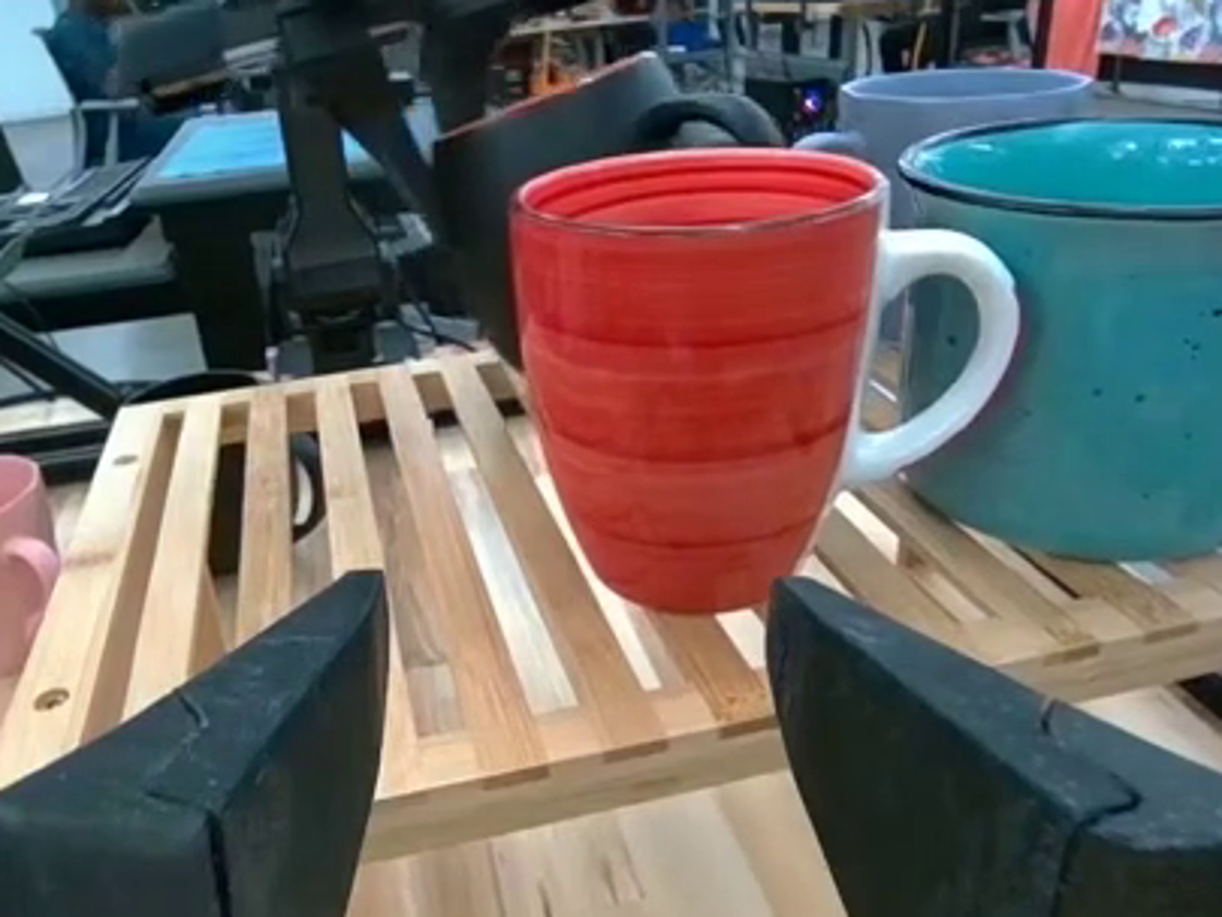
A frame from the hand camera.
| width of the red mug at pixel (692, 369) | 121 mm |
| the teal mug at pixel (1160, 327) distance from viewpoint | 228 mm |
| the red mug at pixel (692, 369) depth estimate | 215 mm |
